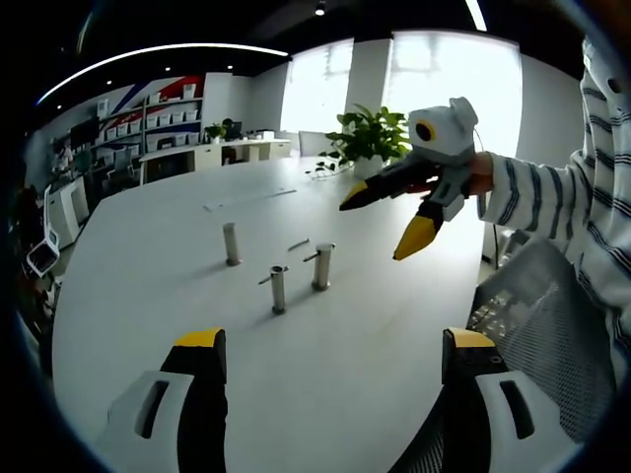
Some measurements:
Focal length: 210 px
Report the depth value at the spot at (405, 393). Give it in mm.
154 mm or so.
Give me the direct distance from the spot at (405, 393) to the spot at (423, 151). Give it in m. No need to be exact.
0.27 m
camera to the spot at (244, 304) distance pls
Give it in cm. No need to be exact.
Somewhere near 24 cm.
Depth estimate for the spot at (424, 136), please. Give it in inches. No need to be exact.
Approximately 8 in.
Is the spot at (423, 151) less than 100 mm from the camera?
nope
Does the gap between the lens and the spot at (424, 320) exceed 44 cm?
nope
